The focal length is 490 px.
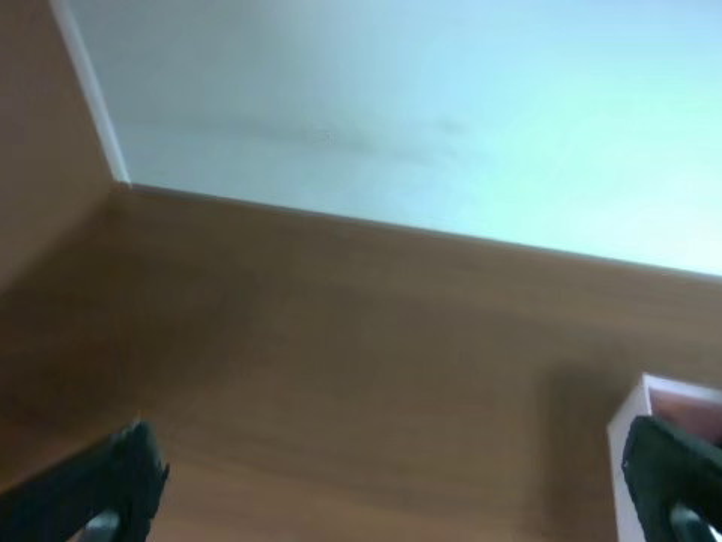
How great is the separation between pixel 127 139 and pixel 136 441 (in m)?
0.80

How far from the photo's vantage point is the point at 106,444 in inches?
3.29

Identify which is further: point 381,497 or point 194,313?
point 194,313

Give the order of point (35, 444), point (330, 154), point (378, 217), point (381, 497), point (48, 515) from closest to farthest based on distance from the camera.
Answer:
point (48, 515), point (381, 497), point (35, 444), point (330, 154), point (378, 217)

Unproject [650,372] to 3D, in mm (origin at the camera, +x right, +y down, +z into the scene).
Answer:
(337, 118, 540)

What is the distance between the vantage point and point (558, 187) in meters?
0.65

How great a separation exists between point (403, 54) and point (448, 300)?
0.31 m

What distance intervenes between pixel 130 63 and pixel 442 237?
0.50 m

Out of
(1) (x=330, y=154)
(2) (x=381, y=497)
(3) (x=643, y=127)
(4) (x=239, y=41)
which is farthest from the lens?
(1) (x=330, y=154)

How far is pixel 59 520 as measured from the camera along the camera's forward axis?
72mm

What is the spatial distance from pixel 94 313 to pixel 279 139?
33.1 centimetres

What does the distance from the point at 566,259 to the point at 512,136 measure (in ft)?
0.66

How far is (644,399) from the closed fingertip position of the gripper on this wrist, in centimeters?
41.1

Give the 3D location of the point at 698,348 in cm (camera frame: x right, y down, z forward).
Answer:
(41.7, 9.6, 56.7)

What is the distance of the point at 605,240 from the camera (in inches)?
26.82

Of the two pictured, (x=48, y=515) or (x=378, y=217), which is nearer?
(x=48, y=515)

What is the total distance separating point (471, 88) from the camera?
0.59 metres

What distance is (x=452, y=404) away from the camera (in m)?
0.51

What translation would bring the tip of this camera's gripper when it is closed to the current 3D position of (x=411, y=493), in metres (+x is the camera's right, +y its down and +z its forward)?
(0.040, 0.169, 0.348)

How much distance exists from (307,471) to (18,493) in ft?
1.38

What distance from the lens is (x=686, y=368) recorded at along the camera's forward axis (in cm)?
54.6

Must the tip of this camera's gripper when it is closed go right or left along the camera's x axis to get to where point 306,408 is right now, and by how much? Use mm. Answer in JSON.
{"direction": "left", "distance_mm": 62}

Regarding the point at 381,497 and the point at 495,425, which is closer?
the point at 381,497

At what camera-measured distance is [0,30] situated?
1.979ft

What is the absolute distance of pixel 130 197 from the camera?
783 millimetres

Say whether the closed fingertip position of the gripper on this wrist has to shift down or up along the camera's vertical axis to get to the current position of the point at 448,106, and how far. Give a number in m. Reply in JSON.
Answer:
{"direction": "up", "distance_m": 0.244}

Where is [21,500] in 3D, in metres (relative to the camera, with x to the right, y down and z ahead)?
(-0.044, 0.030, 0.067)
